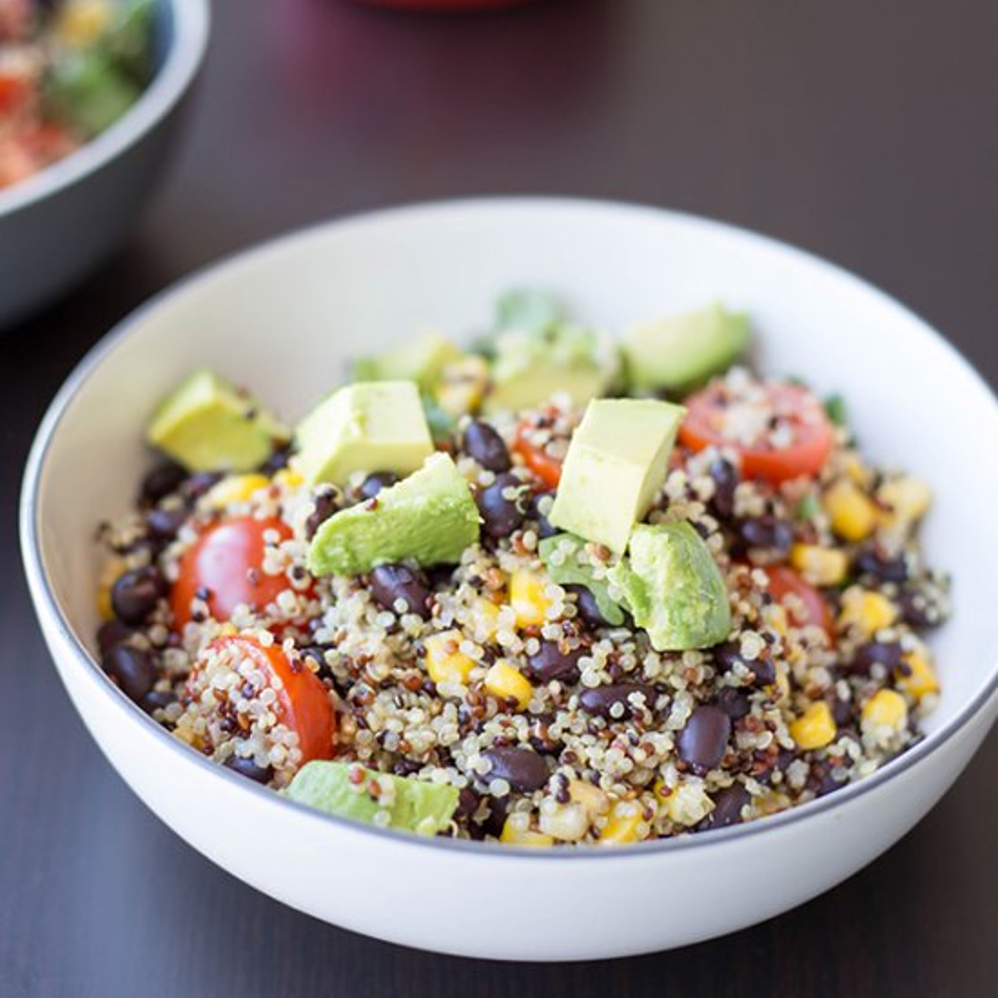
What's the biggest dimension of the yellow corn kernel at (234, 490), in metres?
0.011 m
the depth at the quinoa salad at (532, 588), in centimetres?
34.6 cm
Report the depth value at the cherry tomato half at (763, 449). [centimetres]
39.2 cm
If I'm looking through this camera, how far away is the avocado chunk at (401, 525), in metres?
0.348 m
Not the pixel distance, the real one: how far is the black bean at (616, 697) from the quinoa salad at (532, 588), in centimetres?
2.1 cm
